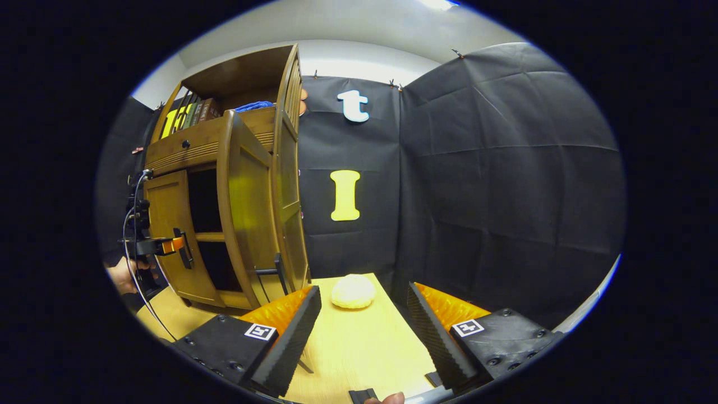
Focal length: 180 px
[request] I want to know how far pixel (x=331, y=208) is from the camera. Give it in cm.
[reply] 101.1 cm.
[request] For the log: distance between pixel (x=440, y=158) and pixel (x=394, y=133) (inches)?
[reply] I get 17.5 in.
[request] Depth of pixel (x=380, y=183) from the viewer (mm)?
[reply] It's 1097 mm away.
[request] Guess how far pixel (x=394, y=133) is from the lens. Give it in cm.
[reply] Its depth is about 109.8 cm.
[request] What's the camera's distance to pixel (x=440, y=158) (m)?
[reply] 0.799 m or so.
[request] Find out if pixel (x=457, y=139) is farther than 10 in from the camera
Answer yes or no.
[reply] Yes.
